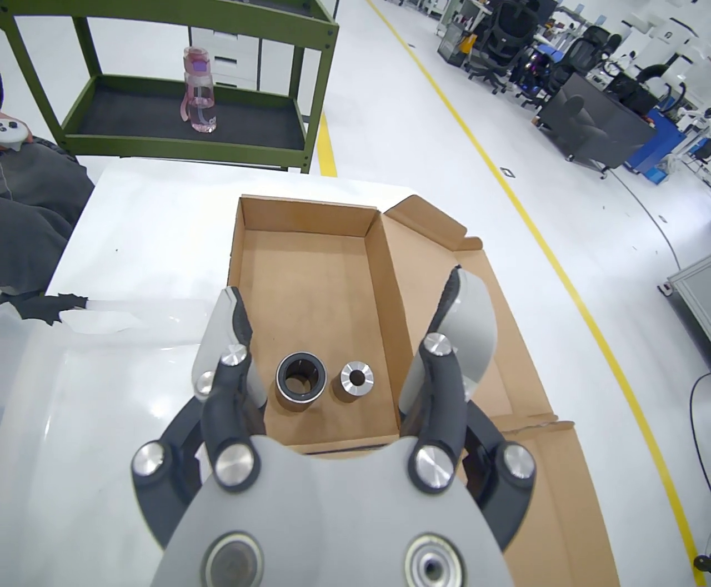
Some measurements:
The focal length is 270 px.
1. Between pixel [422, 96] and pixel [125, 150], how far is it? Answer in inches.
103.1 in
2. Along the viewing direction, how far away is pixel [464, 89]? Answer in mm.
2927 mm
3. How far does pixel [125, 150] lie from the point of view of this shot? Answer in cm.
67.3 cm
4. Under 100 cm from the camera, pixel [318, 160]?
no
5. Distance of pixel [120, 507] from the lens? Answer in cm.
23.4 cm
